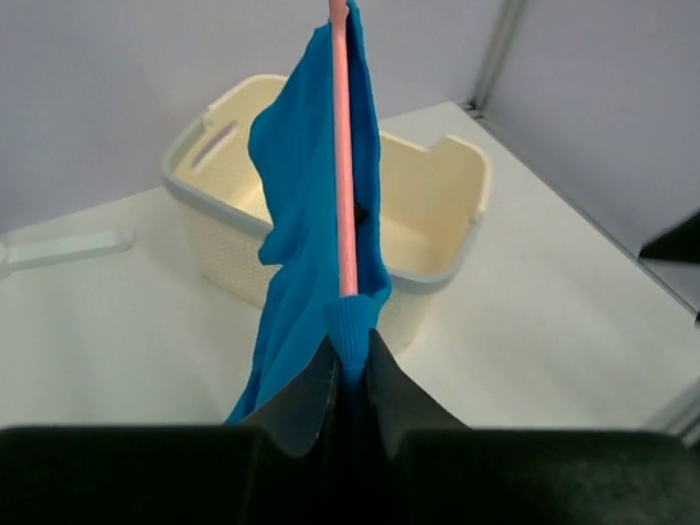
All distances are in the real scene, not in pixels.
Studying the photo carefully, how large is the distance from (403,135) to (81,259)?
0.611 metres

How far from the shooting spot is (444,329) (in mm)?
715

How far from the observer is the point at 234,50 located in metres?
0.718

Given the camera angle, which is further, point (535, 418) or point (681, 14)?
point (681, 14)

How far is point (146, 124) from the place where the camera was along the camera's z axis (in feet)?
2.385

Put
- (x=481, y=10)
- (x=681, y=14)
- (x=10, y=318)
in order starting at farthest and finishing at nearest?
1. (x=481, y=10)
2. (x=681, y=14)
3. (x=10, y=318)

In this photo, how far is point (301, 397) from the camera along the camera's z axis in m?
0.090

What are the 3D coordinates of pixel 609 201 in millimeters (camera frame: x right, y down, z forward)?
(496, -116, 938)

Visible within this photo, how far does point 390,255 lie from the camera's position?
78.1 centimetres

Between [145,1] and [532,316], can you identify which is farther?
[532,316]

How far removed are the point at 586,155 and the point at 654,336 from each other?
375 mm

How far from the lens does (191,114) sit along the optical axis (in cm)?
75.4

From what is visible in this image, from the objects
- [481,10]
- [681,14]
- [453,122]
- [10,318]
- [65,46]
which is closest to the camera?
[65,46]

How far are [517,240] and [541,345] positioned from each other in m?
0.203

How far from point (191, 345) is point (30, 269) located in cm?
26.1

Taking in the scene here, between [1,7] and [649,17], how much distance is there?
0.872 metres

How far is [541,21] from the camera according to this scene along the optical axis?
3.040 ft

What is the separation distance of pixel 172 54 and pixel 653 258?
2.032ft

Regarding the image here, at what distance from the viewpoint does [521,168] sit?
0.968 metres

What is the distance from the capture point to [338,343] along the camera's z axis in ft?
0.412

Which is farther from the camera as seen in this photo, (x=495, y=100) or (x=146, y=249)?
(x=495, y=100)

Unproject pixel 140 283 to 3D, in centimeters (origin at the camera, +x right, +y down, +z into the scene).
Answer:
(-29.5, 3.0, 70.5)

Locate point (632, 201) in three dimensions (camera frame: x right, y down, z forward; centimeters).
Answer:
(51.8, -11.1, 89.8)
